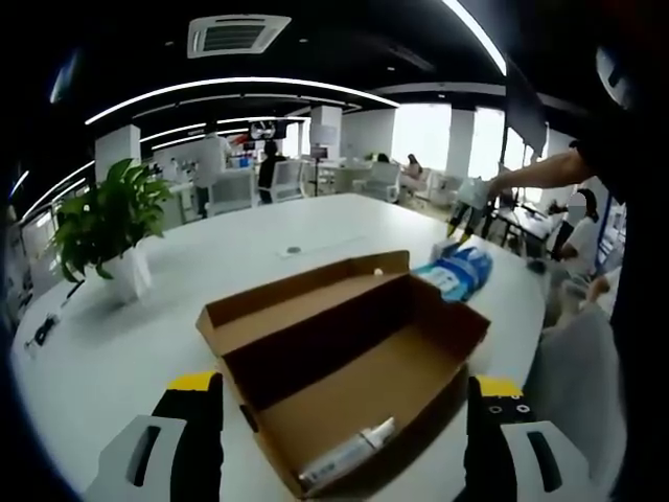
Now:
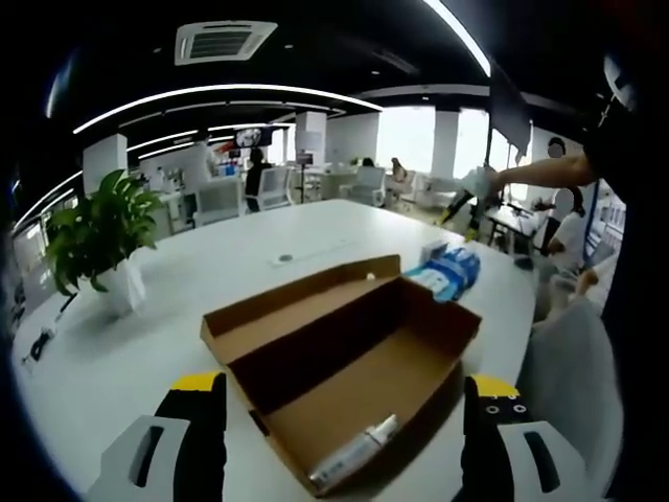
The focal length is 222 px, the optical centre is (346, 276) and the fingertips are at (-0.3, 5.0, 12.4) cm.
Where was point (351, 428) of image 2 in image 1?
[347, 428]
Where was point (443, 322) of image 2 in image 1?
[451, 323]
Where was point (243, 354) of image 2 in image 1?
[241, 345]
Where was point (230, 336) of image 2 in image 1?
[231, 326]
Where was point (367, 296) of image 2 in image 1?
[373, 292]
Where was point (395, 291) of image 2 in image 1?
[403, 288]
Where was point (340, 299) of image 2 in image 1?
[345, 294]
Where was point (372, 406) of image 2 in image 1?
[371, 406]
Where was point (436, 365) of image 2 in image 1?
[441, 366]
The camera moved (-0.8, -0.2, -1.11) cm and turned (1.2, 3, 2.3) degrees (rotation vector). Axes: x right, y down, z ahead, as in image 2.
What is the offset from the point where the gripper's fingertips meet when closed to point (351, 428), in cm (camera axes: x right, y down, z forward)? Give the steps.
Match in image 1: (347, 428)
Lens distortion: too large to triangulate
Depth: about 22.0 cm
Right of the camera: about 0.6 cm
Down from the camera: about 18.1 cm
Offset = (right, down, depth) - fingertips = (0.6, 18.1, 22.0) - (-0.3, 5.0, 12.4) = (0.9, 13.1, 9.6) cm
Between the fingers? no
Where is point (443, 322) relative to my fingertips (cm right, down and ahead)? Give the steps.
Match in image 1: (451, 323)
Lens distortion: small
With the camera's turn undone = (451, 323) rotated by (-1.2, -3, -2.3) degrees = (439, 323)
Shift in x = 439 - 443 = -4 px, too small to triangulate
Depth: about 31.9 cm
Right of the camera: about 15.2 cm
Down from the camera: about 7.3 cm
Offset = (right, down, depth) - fingertips = (15.2, 7.3, 31.9) - (-0.3, 5.0, 12.4) = (15.5, 2.3, 19.5) cm
Between the fingers? no
